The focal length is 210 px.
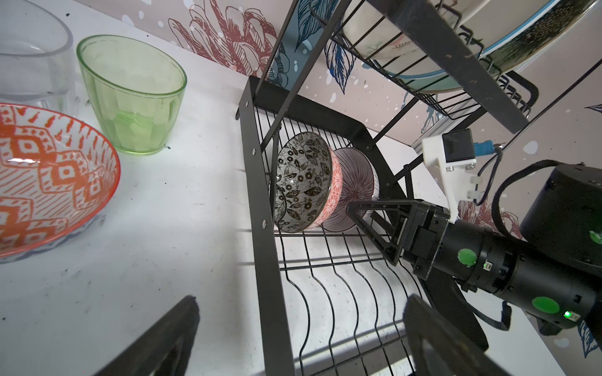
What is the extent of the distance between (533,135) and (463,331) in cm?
60.8

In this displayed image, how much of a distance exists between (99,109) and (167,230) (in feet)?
0.401

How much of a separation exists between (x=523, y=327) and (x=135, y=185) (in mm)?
777

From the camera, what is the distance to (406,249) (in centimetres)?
21.0

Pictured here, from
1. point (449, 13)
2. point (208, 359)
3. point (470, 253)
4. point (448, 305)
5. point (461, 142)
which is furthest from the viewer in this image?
point (448, 305)

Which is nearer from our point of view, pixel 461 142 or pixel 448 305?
pixel 461 142

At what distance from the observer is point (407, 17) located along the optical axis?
0.412 ft

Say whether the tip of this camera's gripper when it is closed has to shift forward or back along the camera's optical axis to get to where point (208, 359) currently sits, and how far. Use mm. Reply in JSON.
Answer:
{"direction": "forward", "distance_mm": 84}

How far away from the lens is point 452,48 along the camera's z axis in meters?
0.148

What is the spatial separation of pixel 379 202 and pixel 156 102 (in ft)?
0.797

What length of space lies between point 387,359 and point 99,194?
12.87 inches

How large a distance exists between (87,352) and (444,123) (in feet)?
3.224

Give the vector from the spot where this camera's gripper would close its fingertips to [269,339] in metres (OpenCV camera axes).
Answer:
(-0.024, 0.069, 0.079)

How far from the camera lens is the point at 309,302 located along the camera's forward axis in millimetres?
248

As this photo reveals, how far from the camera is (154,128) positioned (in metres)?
0.223

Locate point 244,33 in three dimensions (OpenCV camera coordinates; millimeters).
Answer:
(-121, -305, 461)

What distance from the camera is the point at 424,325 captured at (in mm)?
78

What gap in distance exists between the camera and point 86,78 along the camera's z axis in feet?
0.585

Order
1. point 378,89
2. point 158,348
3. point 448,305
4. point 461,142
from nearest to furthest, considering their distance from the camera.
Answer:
1. point 158,348
2. point 461,142
3. point 448,305
4. point 378,89

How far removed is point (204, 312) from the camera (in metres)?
0.195

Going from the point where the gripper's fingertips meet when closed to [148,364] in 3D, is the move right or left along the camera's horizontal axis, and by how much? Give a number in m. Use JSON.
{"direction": "left", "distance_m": 0.046}

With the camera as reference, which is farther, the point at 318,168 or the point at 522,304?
the point at 318,168

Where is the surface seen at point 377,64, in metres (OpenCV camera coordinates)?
(0.081, -0.117, 0.221)

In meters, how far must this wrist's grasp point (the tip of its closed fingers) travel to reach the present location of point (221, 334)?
0.143

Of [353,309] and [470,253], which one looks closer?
[470,253]

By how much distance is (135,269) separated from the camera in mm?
187

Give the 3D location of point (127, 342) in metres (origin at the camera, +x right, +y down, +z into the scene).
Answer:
(-0.131, 0.113, 0.161)
